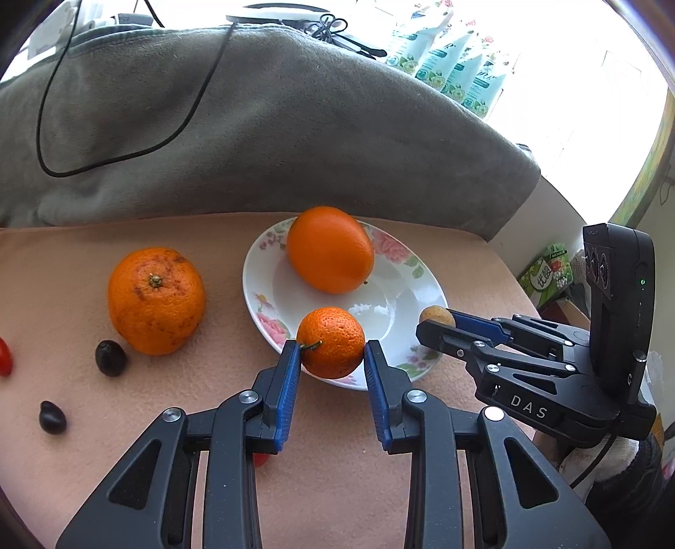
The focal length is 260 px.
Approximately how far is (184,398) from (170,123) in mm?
203

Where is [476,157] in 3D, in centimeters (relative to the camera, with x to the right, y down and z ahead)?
(18.4, -15.8, 27.0)

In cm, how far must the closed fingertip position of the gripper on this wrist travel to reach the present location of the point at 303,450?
7.5

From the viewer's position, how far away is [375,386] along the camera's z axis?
8.7cm

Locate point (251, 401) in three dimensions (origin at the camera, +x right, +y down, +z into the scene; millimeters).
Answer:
(-26, 38, 73)

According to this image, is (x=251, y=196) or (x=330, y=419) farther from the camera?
(x=251, y=196)

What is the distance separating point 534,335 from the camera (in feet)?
0.464

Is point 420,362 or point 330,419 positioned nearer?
point 330,419

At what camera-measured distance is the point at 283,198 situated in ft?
0.796

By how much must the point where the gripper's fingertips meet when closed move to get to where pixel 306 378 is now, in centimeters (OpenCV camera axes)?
(-1.9, 3.4, 4.2)

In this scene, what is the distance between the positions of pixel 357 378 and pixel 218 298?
0.395ft

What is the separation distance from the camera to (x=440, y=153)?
0.253m

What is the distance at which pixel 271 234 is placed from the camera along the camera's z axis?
21.7 centimetres

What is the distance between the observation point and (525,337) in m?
0.147

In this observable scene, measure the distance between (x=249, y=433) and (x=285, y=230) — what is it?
18.8 centimetres

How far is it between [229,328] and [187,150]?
0.474 feet

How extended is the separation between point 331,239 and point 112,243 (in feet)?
0.684

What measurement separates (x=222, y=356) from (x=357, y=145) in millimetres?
211

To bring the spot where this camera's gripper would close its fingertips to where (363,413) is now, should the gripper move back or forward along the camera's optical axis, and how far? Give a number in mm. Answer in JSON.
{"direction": "forward", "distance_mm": 36}

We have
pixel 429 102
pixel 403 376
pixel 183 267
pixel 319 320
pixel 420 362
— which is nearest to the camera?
pixel 403 376

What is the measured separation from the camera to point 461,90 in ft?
1.127

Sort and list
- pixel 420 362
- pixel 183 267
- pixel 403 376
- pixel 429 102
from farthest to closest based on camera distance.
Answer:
pixel 429 102 > pixel 420 362 > pixel 183 267 > pixel 403 376

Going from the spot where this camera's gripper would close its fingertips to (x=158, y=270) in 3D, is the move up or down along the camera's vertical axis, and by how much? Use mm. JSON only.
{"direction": "up", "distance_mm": 41}

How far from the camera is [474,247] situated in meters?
0.383

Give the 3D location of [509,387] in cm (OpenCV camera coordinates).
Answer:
(8.2, 4.9, 9.3)

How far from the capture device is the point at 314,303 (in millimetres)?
212

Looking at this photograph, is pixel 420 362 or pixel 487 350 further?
pixel 420 362
